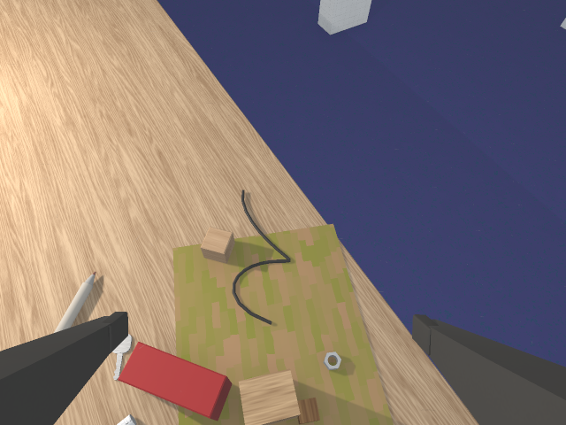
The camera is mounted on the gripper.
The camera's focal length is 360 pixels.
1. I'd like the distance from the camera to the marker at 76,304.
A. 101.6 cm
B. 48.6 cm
B
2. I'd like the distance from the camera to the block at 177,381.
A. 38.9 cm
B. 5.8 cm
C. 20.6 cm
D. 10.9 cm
A
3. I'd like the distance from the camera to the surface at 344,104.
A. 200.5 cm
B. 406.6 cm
A
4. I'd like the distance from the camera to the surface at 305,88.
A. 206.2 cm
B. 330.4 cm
A
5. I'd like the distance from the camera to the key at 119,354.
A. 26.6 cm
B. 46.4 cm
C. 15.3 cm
B
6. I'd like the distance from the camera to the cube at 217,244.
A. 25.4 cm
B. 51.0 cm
B
